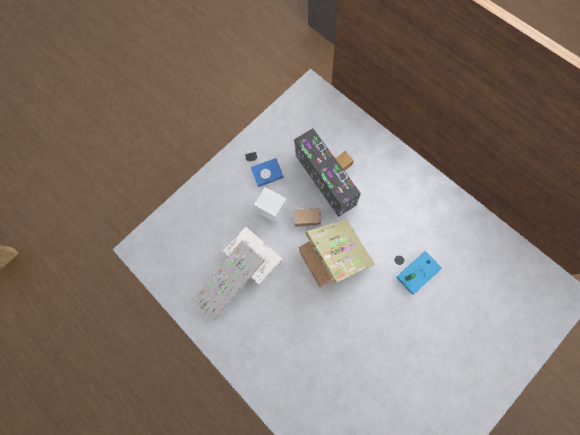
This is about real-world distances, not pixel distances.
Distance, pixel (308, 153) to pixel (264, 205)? 17.2 centimeters
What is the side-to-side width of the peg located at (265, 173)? 2.9 centimeters
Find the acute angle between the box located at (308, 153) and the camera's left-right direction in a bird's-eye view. 58 deg
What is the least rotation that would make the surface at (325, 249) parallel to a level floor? 40 deg
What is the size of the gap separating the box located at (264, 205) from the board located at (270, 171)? 3.3 centimeters
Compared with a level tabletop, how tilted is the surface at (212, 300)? 11 deg
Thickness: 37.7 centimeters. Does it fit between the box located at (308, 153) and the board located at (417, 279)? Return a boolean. false
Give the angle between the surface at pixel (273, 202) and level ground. 0 deg
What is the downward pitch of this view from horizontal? 74 deg
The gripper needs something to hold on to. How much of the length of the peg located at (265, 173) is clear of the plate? 0.6 centimeters
